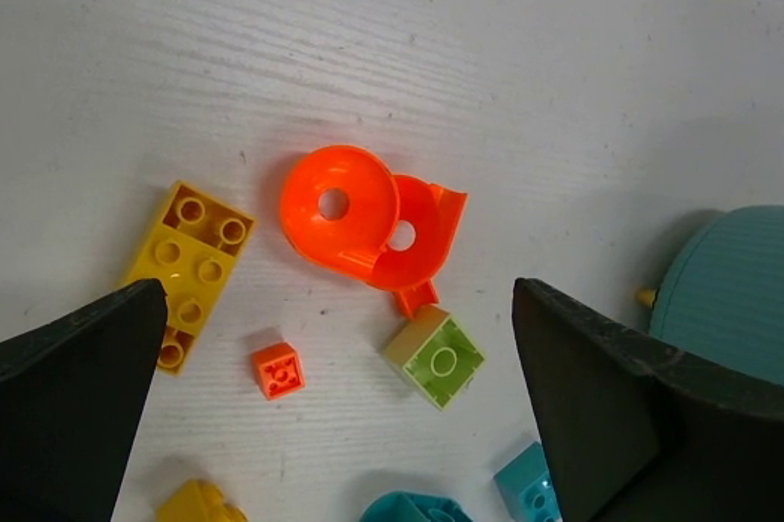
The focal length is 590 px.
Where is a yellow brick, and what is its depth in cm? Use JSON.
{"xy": [186, 272], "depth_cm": 20.3}
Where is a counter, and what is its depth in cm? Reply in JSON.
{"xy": [548, 41], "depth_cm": 28.0}
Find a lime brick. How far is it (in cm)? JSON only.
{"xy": [433, 358], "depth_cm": 24.9}
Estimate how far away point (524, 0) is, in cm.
27.1
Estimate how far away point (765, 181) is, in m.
0.37
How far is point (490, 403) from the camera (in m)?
0.29
